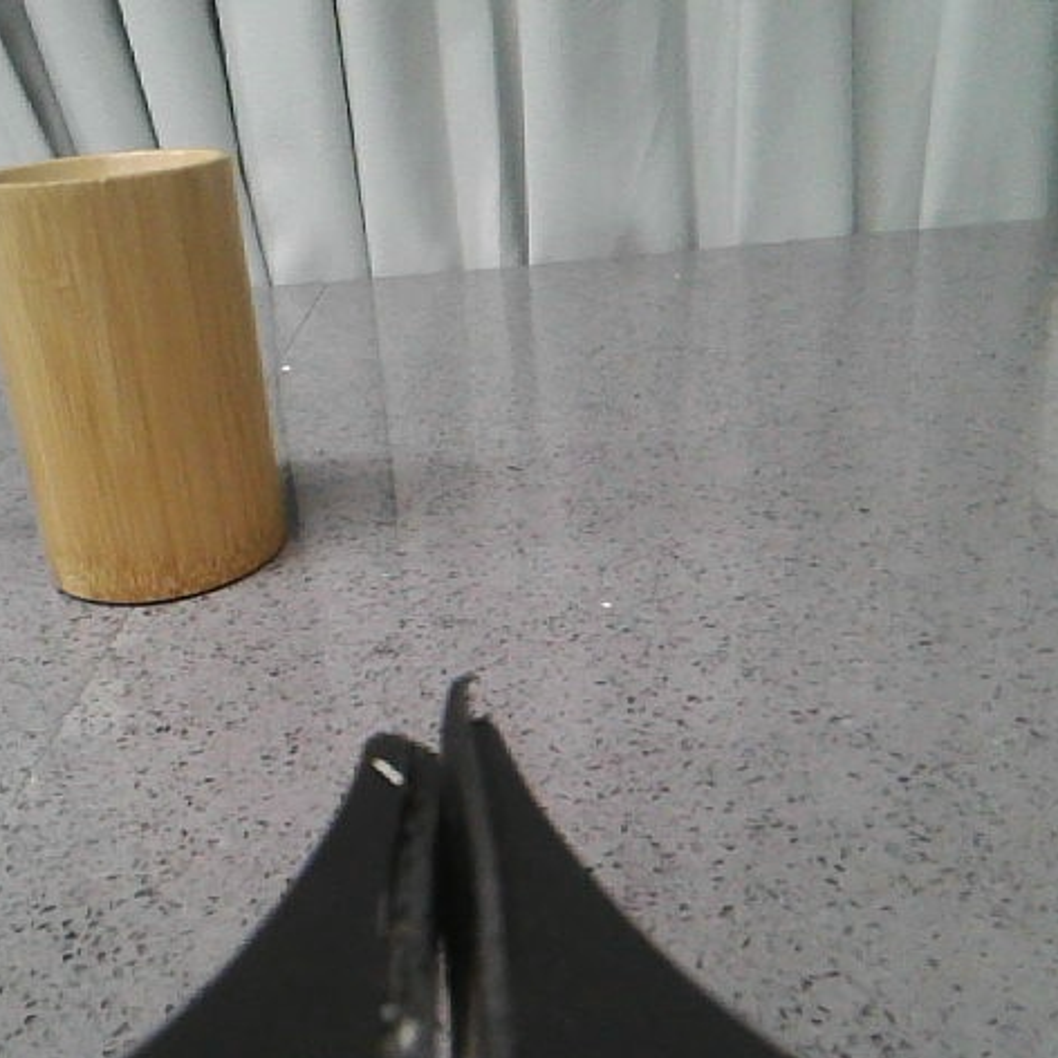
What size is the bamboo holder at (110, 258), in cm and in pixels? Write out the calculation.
Actual span ~ 15.0 cm
Edge pixels: (90, 157), (157, 600)
Span in the image = sqrt((157 - 90)**2 + (600 - 157)**2) = 448 px
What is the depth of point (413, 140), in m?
0.731
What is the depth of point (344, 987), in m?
0.070
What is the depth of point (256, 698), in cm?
30.0
